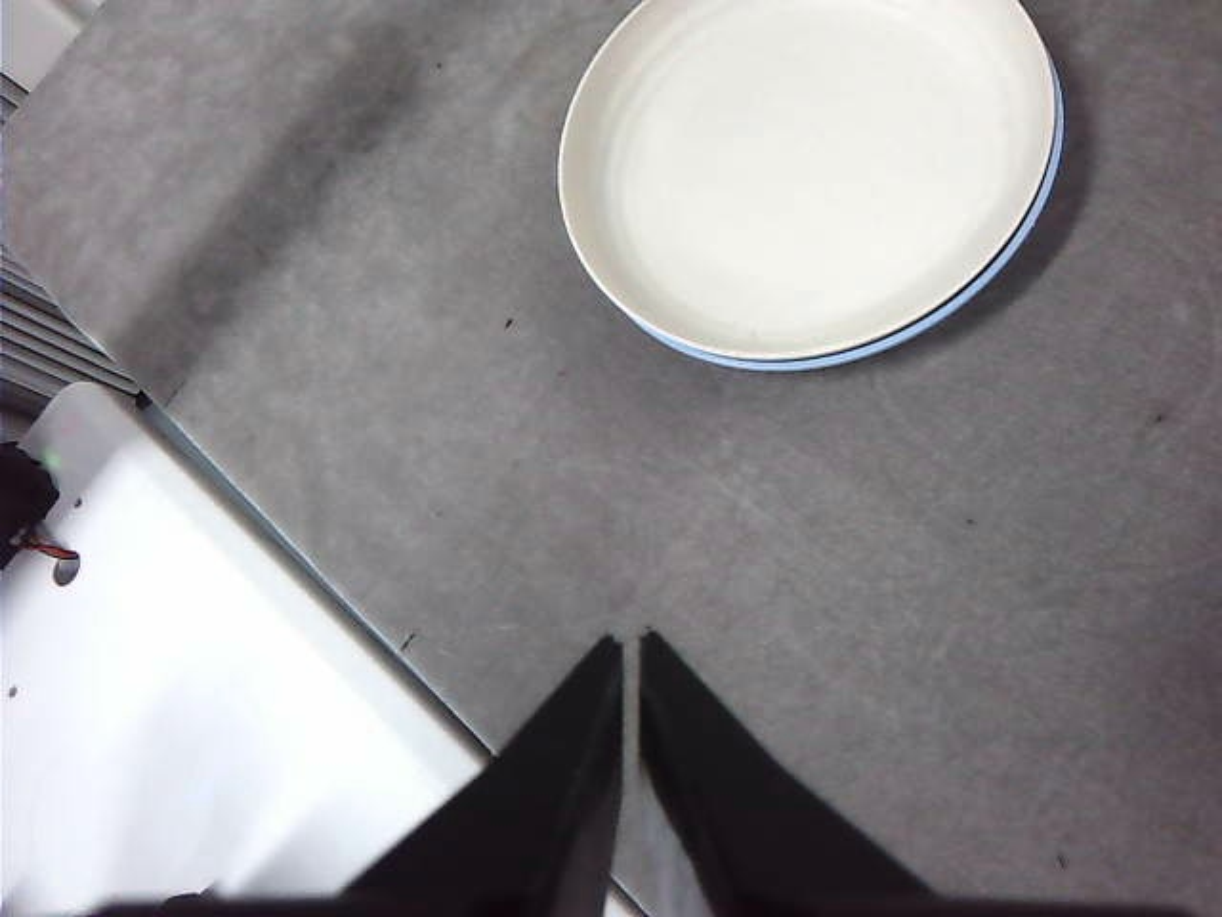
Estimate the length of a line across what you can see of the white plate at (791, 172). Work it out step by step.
True size ~ 20.1 cm
Edge pixels: (560, 180), (1041, 180)
Size in the image = 1041 - 560 = 481 px
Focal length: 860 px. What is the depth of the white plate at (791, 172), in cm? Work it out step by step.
Distance from the camera = focal length * true size / size in the image = 860 * 20.1 / 481 = 35.9 cm
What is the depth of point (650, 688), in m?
0.104
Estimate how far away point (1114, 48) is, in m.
0.355
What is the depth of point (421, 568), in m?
0.397
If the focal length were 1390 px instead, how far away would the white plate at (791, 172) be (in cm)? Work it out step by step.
Distance from the camera = focal length * true size / size in the image = 1390 * 20.1 / 481 = 58.1 cm
